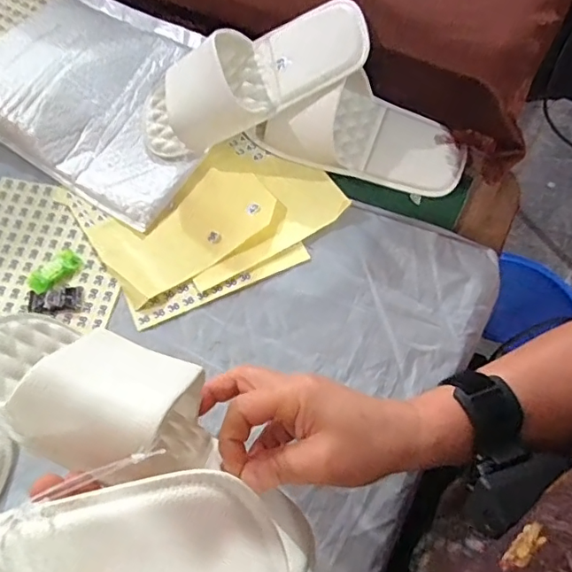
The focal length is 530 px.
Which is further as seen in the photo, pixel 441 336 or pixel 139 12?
pixel 139 12

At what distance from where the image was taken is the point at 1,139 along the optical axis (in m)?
0.55

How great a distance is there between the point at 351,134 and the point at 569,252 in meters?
0.95

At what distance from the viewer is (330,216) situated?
0.51m

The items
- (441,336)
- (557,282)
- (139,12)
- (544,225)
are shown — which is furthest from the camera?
(544,225)

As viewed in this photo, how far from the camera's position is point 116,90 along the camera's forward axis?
0.55 m

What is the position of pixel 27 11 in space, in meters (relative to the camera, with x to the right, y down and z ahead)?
(-0.292, -0.310, 0.594)

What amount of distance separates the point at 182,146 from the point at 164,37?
0.14 m

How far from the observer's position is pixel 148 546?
0.20 metres

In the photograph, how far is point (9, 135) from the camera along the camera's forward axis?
1.789 feet

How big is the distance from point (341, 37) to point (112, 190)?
26.1cm

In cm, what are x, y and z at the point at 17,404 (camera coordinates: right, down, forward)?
(-13.1, 5.8, 25.7)

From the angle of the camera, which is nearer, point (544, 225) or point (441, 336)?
point (441, 336)

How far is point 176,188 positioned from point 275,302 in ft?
0.50

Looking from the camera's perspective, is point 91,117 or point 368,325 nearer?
point 368,325

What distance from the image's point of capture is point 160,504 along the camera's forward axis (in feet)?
0.65

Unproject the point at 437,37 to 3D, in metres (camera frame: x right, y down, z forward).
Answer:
(0.140, -0.228, 0.483)

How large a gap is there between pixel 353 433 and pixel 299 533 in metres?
0.07

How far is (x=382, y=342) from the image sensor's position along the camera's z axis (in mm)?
460

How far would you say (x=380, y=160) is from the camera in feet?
1.74

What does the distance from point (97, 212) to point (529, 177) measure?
1.20m

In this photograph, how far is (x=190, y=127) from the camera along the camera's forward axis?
501 millimetres

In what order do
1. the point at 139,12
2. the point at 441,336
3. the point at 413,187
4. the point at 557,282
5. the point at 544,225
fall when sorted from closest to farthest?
1. the point at 441,336
2. the point at 413,187
3. the point at 139,12
4. the point at 557,282
5. the point at 544,225
